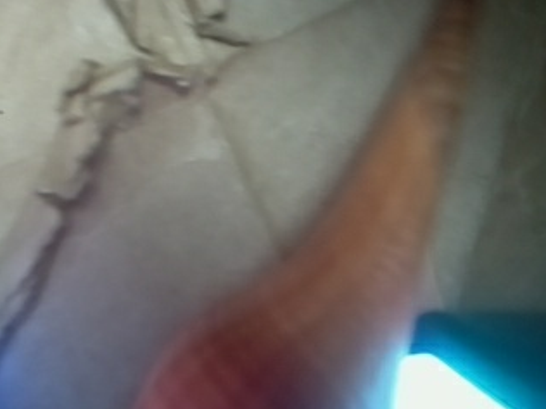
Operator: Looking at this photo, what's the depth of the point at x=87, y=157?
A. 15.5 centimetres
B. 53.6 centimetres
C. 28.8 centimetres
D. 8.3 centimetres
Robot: D
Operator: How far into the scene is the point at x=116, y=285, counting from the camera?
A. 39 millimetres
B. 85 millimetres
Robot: B
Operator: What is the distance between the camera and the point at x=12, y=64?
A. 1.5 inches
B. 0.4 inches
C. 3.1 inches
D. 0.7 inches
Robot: C
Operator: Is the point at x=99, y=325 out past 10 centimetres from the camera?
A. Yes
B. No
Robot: B
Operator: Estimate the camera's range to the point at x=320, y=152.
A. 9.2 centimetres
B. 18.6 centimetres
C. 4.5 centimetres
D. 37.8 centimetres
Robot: A
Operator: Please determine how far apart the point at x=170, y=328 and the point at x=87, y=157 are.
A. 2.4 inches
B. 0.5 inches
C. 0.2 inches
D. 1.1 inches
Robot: D
